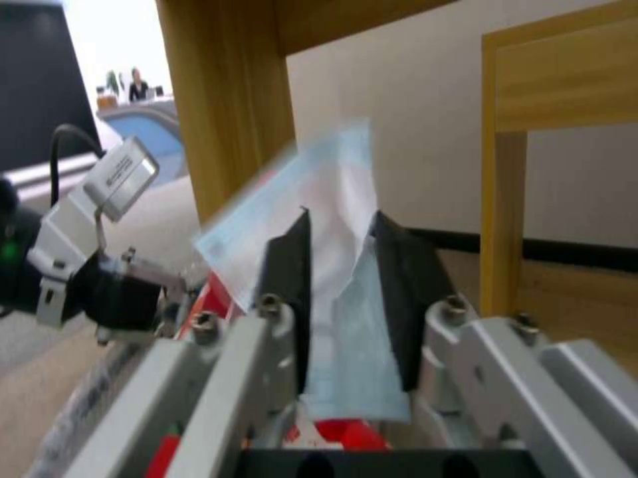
Q: Pixel (x=405, y=100) and pixel (x=599, y=58): which is further from the camera?
A: pixel (x=405, y=100)
Q: Tell me how far into the scene pixel (x=401, y=188) sits, measured from the camera. Measure in centimeters.
A: 108.8 cm
Q: Report the depth value at pixel (x=448, y=66). Measure in centimeters.
A: 90.0 cm
Q: Pixel (x=427, y=200): more than 200 cm from the lens or not?
A: no
Q: 20 cm: is pixel (x=613, y=70) farther than that from the camera?
A: yes
Q: depth of pixel (x=415, y=62)
Measure in centimeters.
A: 94.7 cm
Q: What is the distance between pixel (x=599, y=58) and pixel (x=405, y=100), measured point to point? Measure in centimeters.
A: 71.4 cm
Q: What's the spatial distance between pixel (x=401, y=188) and pixel (x=448, y=66)? Measure in centimeters.
A: 31.4 cm
